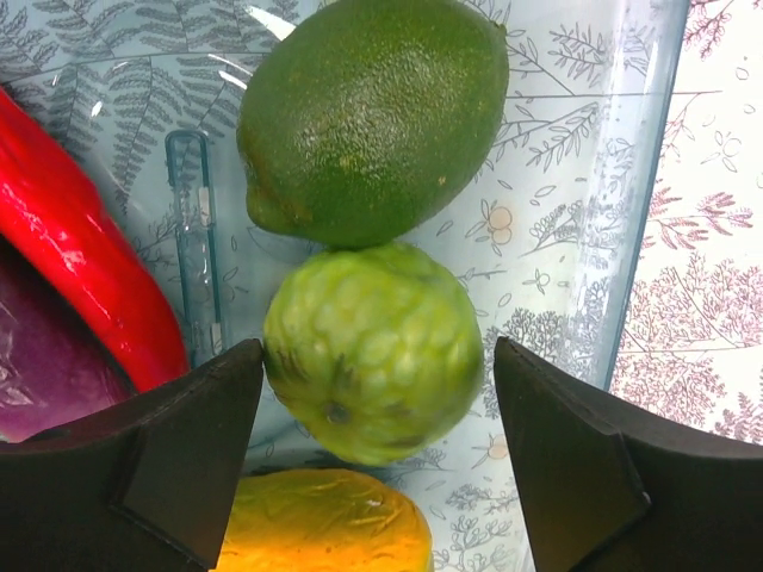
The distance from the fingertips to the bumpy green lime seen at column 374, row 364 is 2.4 centimetres.
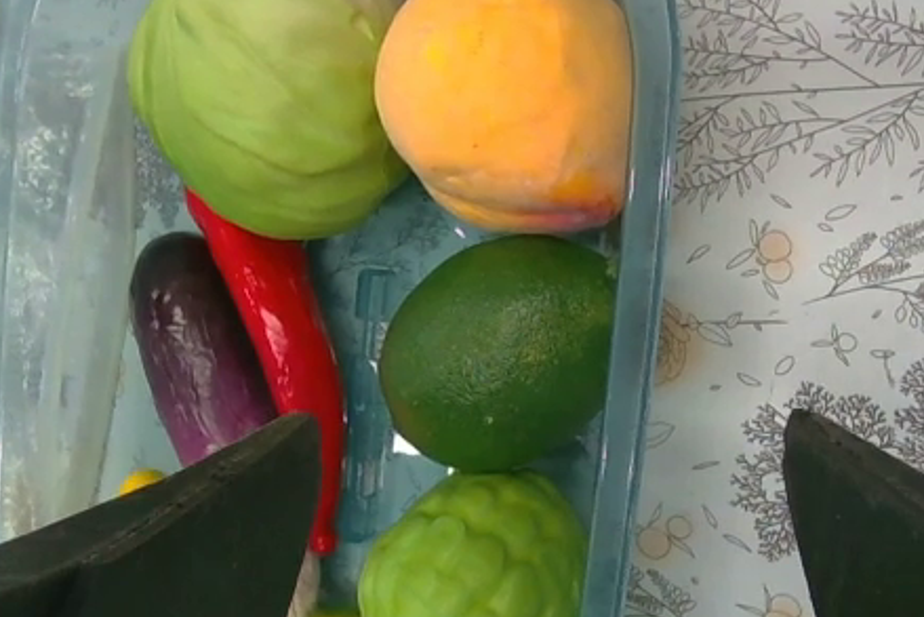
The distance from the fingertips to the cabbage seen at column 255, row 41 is 15.0 centimetres.
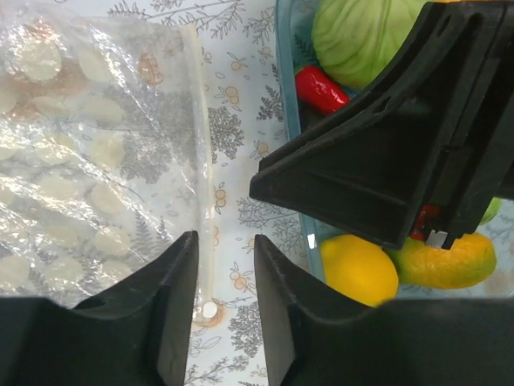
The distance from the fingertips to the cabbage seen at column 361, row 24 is 21.4 centimetres.
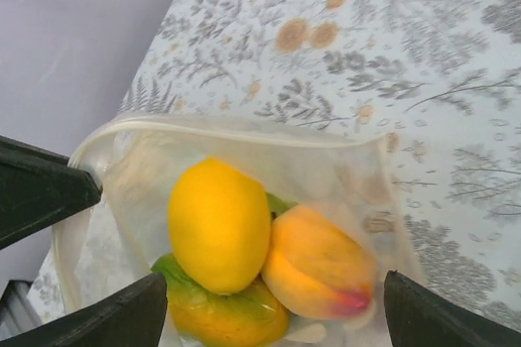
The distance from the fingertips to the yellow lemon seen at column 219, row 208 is 9.7 centimetres.
